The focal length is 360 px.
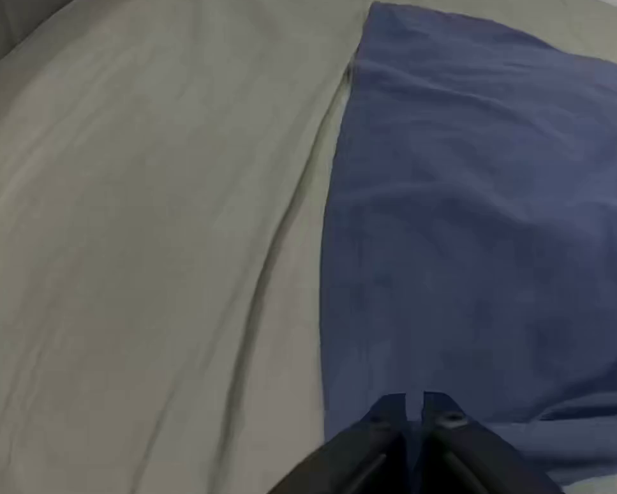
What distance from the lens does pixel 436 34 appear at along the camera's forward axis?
12.04 inches

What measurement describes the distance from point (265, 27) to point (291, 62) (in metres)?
0.084

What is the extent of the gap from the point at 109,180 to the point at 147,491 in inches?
6.80

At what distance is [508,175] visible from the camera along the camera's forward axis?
7.71 inches

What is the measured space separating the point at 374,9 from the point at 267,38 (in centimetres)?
13.5

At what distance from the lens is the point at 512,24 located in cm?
35.2

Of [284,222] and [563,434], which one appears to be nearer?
[563,434]

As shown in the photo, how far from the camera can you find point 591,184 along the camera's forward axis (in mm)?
192

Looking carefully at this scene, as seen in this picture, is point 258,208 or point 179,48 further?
point 179,48

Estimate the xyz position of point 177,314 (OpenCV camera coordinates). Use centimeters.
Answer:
(-6.0, 2.9, 15.9)

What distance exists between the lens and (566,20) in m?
0.402

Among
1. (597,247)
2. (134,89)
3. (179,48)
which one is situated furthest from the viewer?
(179,48)

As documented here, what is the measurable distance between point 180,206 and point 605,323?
0.236m

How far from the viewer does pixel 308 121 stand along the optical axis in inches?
9.01

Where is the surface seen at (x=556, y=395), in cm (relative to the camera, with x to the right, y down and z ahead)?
(10.9, 7.0, 12.8)

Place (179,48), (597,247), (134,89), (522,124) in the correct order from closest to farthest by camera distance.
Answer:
(597,247), (522,124), (134,89), (179,48)

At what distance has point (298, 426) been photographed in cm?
13.0

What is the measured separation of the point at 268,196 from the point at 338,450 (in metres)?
0.141

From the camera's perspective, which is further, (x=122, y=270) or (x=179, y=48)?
(x=179, y=48)

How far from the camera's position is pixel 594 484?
9.9cm

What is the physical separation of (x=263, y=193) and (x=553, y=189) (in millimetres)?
176

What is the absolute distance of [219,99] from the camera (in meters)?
0.248

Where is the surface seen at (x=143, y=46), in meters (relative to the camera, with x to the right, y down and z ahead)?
(-0.180, -0.197, 0.319)
